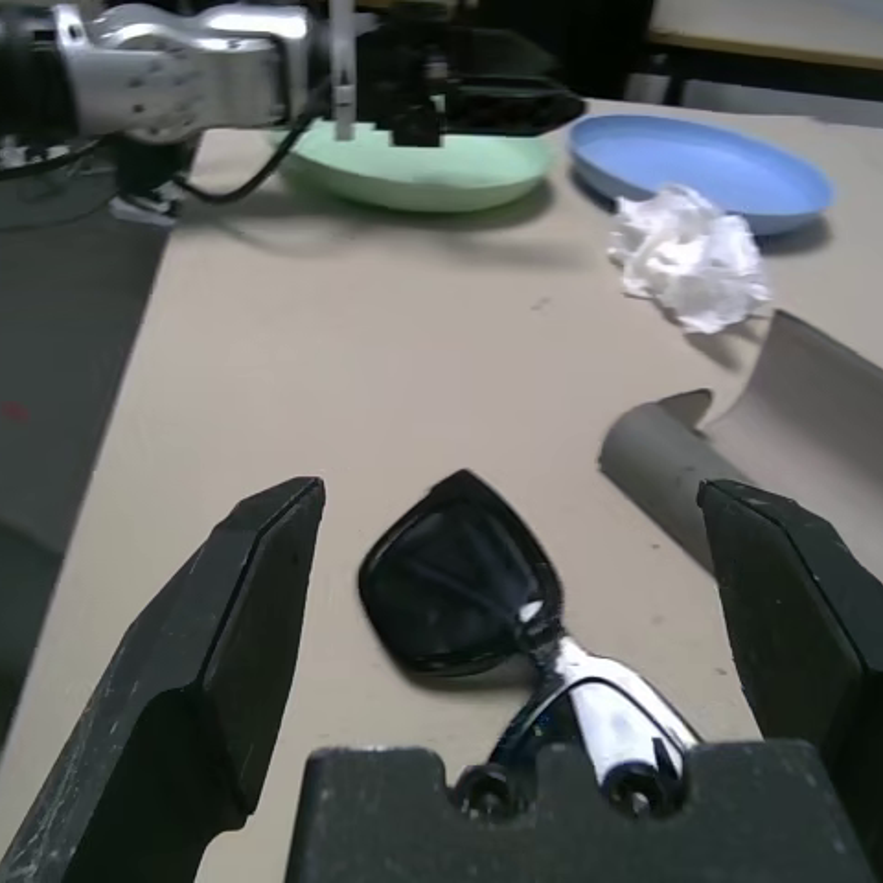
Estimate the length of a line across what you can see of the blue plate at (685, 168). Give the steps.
Physical size ≈ 18.5 cm
Opposite edges: (571, 139), (827, 204)
Apparent size = √((827 - 571)² + (204 - 139)²) = 264 px
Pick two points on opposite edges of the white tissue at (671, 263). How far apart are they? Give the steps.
Physical size ≈ 6.7 cm
Opposite edges: (625, 282), (749, 233)
Apparent size = √((749 - 625)² + (282 - 233)²) = 133 px
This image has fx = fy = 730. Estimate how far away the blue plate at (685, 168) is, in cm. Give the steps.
Distance = focal length × physical size / apparent size = 730 × 18.5 / 264 = 51.2 cm
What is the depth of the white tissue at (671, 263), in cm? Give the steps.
Distance = focal length × physical size / apparent size = 730 × 6.7 / 133 = 36.8 cm
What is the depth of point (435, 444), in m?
0.28
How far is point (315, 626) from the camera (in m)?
0.21
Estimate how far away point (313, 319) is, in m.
0.33
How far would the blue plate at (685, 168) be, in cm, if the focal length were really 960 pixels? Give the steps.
Distance = focal length × physical size / apparent size = 960 × 18.5 / 264 = 67.3 cm
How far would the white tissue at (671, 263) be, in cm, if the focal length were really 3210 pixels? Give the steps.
Distance = focal length × physical size / apparent size = 3210 × 6.7 / 133 = 161.7 cm
